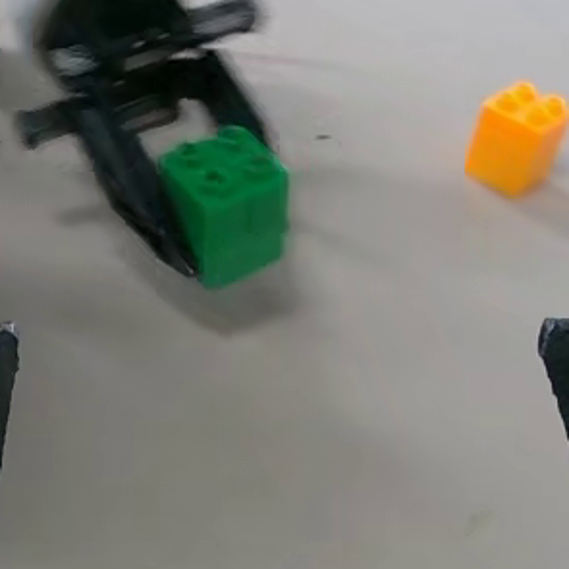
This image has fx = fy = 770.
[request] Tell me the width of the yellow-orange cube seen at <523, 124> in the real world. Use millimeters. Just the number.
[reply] 39
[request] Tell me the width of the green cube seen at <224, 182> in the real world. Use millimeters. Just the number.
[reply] 40
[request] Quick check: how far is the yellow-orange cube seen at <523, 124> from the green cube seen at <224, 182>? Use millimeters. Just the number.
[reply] 158
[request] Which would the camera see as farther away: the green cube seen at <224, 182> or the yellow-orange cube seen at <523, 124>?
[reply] yellow-orange cube
